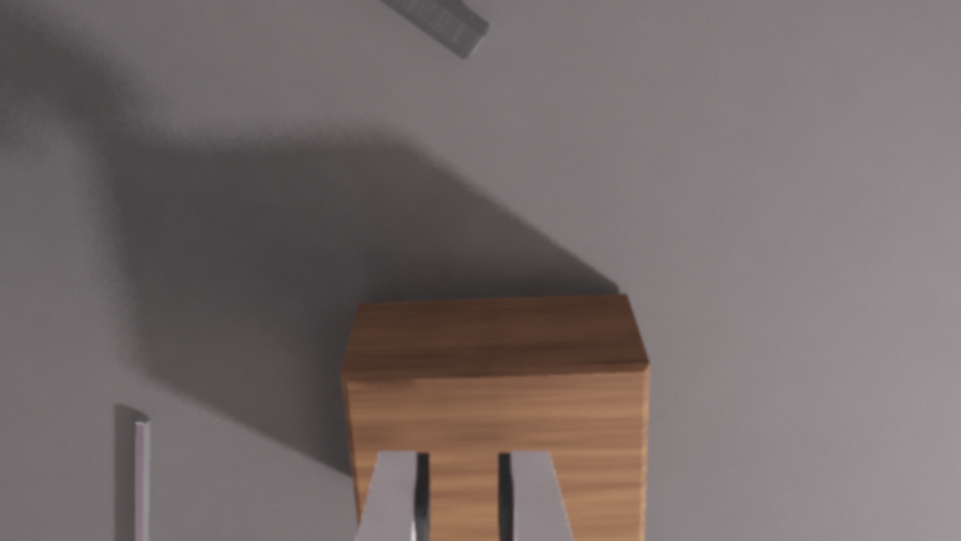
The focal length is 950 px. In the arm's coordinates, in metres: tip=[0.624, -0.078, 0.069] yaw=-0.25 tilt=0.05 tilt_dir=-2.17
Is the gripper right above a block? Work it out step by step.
Block: pixel (507, 400)
Where the gripper would land: (464, 435)
Offset right in the image: about 0.007 m
Offset up in the image: about 0.008 m
Image right, in the arm's axes = (cos(yaw), sin(yaw)) = (cos(-0.25), sin(-0.25)) = (0.969, -0.247)
Image up, in the arm's axes = (-sin(yaw), cos(yaw)) = (0.247, 0.969)
Move = offset right * image right + offset up * image up = 0.007 * (0.969, -0.247) + 0.008 * (0.247, 0.969) = (0.009, 0.006) m
Goal = tip + move = (0.624, -0.078) + (0.009, 0.006) = (0.633, -0.072) m
Length of the move = sqrt(0.009^2 + 0.006^2) = 0.011 m
Lined up (within 0.02 m)? 0.011 < 0.02, so yes
